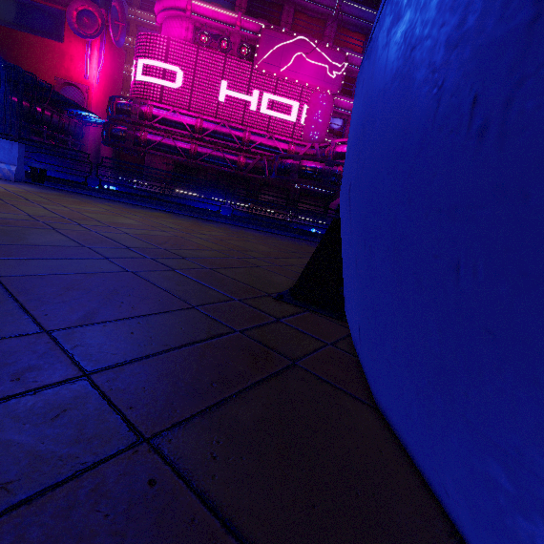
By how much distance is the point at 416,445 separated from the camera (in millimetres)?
1052

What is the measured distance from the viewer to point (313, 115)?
111 ft

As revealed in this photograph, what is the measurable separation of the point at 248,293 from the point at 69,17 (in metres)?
50.0

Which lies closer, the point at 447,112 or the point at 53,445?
the point at 447,112

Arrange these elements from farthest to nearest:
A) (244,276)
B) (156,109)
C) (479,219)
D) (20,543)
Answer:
(156,109)
(244,276)
(20,543)
(479,219)

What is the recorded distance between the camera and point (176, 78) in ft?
104

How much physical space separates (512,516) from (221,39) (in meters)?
41.8

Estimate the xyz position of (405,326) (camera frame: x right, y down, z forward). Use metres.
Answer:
(0.44, 0.18, 1.00)

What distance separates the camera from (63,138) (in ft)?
122

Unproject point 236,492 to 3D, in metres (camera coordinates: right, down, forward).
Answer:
(-0.10, 0.63, 0.89)

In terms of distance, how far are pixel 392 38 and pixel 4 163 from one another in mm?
10347

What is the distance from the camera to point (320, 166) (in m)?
25.9

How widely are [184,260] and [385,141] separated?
2905mm

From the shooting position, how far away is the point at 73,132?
37.5 metres

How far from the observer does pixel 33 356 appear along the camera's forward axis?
131cm

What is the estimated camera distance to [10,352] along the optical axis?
4.27ft

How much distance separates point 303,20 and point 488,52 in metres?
42.8

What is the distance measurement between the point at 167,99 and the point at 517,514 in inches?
1500

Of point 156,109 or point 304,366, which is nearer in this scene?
point 304,366

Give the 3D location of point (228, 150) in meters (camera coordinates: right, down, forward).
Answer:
(-4.52, -12.84, 32.10)

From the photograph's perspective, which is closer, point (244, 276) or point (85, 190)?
point (244, 276)

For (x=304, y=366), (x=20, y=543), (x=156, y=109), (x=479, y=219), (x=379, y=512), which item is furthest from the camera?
(x=156, y=109)

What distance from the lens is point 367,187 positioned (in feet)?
3.86
